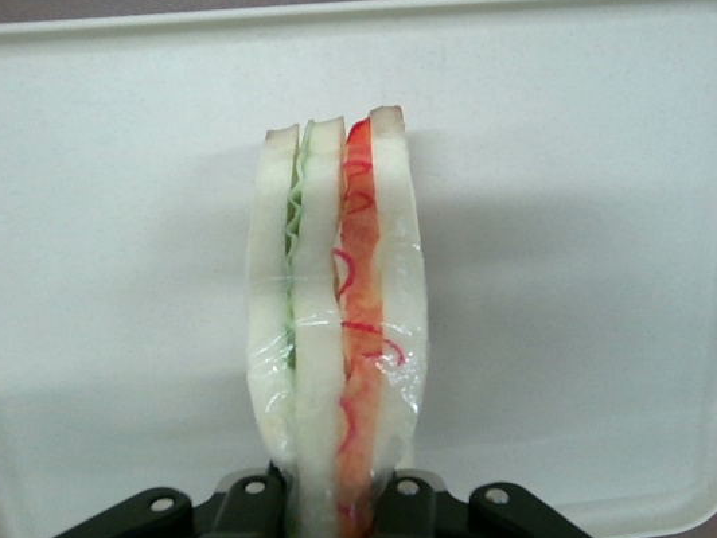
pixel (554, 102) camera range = 21.8 centimeters.
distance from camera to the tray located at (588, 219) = 23.1 centimeters.
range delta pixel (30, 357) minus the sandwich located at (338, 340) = 9.5 centimeters.
